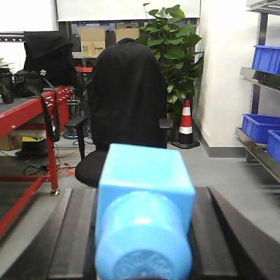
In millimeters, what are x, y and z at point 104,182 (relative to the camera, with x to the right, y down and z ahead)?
(-10, 13, 85)

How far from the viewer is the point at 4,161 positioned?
280.7 centimetres

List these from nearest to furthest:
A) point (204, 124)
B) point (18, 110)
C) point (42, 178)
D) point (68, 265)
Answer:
1. point (68, 265)
2. point (18, 110)
3. point (42, 178)
4. point (204, 124)

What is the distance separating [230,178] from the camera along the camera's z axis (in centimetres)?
246.4

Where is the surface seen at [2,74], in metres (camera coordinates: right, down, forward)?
(-0.825, -0.394, 1.720)

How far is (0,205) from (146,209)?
2.231m

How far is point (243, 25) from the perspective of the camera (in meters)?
2.438

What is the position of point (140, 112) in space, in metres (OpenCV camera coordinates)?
(0.002, -0.187, 1.973)

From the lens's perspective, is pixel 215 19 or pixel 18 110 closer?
pixel 18 110

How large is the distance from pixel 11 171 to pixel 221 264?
9.091 feet

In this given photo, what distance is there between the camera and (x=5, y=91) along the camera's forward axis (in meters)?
1.755

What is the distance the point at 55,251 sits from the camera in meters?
0.077

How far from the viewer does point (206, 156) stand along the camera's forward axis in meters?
2.886

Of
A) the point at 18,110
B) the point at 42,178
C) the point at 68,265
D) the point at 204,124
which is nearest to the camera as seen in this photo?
the point at 68,265

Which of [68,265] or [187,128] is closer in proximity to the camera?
[68,265]

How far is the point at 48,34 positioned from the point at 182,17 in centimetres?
140.7

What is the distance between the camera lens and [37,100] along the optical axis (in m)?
1.867

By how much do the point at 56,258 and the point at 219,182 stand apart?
2452 mm

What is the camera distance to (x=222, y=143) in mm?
2818

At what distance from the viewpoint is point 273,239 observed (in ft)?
0.264

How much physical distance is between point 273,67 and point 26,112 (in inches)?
63.06

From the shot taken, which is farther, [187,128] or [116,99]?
[187,128]

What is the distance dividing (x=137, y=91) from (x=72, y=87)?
0.806 meters
